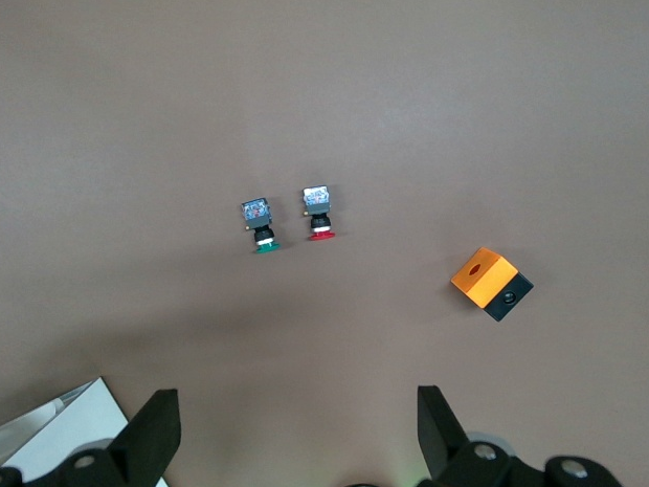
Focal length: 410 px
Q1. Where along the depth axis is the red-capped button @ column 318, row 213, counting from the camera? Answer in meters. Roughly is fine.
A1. 0.59 m.

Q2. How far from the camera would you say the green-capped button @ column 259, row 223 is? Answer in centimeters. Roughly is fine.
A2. 59 cm.

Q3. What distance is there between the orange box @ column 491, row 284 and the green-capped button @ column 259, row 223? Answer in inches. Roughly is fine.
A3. 13 in.

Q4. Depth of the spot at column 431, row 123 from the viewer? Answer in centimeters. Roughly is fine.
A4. 59 cm.

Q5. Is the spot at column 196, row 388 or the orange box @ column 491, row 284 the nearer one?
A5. The orange box @ column 491, row 284.

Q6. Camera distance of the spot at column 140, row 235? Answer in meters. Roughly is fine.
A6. 0.62 m.

